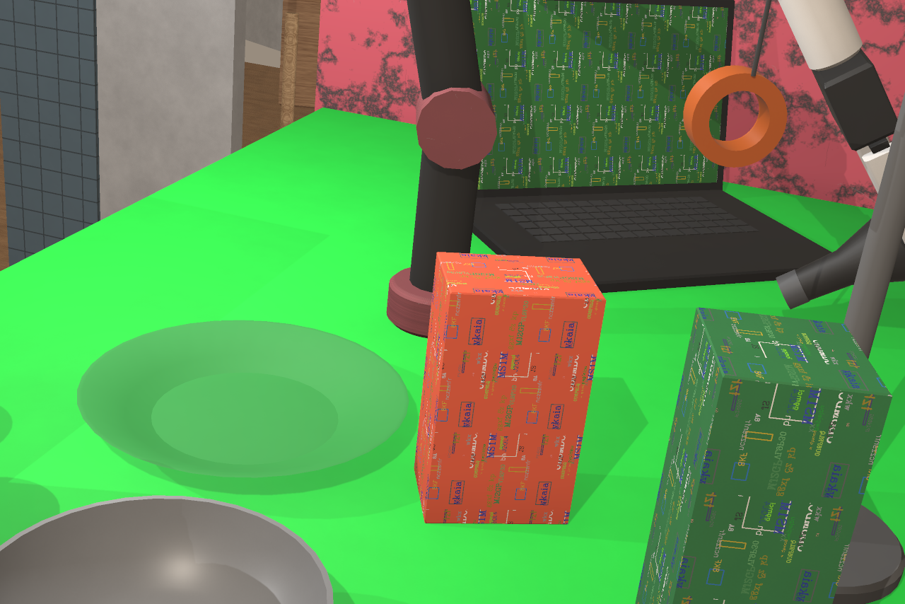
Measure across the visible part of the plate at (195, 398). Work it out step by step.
Physical span ≈ 21.6 cm
Edge pixels: (77, 398), (408, 398)
Span in pixels = 408 - 77 = 331 px
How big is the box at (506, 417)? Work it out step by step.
Physical span ≈ 16.3 cm
Edge pixels: (495, 524), (523, 256)
Span in pixels = √((523 - 495)² + (524 - 256)²) = 269 px
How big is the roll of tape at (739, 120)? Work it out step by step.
Physical span ≈ 5.4 cm
Edge pixels: (699, 80), (770, 151)
Span in pixels = √((770 - 699)² + (151 - 80)²) = 100 px
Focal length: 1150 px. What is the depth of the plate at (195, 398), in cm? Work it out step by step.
Depth = focal length × physical span / span in pixels = 1150 × 21.6 / 331 = 75.0 cm
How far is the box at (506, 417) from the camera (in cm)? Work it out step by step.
Depth = focal length × physical span / span in pixels = 1150 × 16.3 / 269 = 69.7 cm
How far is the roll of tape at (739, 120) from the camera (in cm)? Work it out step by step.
Depth = focal length × physical span / span in pixels = 1150 × 5.4 / 100 = 62.1 cm
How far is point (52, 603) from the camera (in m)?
0.567
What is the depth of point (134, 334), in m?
0.882
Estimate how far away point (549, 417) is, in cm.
67.3
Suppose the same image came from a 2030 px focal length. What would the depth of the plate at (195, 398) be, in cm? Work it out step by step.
Depth = focal length × physical span / span in pixels = 2030 × 21.6 / 331 = 132.5 cm
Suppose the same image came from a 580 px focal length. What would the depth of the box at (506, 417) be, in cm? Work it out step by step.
Depth = focal length × physical span / span in pixels = 580 × 16.3 / 269 = 35.1 cm
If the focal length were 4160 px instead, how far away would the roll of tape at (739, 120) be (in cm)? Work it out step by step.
Depth = focal length × physical span / span in pixels = 4160 × 5.4 / 100 = 224.6 cm
